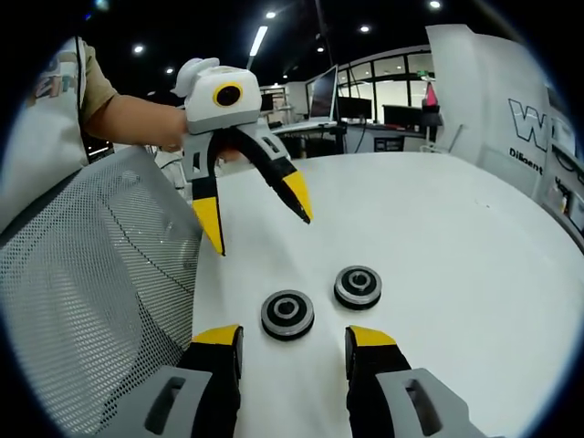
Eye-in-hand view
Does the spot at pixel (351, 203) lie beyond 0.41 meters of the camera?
no
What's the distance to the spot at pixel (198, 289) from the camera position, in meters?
about 0.184 meters
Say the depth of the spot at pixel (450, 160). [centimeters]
about 60.3 centimeters
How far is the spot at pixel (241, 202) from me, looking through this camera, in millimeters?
about 352 millimeters
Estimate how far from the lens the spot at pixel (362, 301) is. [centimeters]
about 14.3 centimeters
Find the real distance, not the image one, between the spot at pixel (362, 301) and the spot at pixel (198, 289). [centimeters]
about 16.5 centimeters
